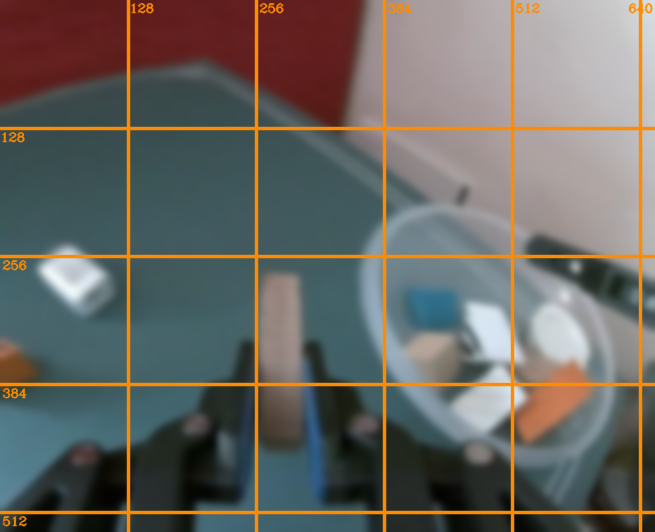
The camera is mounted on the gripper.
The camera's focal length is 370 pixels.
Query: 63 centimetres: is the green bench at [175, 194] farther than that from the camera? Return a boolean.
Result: False
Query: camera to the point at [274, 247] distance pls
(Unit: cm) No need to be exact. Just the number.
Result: 26
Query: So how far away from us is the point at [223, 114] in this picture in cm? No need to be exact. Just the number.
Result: 41
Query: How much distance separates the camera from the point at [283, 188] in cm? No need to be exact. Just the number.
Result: 32
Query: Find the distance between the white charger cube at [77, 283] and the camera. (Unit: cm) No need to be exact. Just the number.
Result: 18
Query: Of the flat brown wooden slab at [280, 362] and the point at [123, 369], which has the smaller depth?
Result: flat brown wooden slab at [280, 362]
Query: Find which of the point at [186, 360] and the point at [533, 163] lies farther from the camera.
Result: point at [533, 163]
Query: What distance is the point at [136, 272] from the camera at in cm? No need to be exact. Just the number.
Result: 22
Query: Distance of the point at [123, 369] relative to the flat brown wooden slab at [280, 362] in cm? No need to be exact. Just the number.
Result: 12
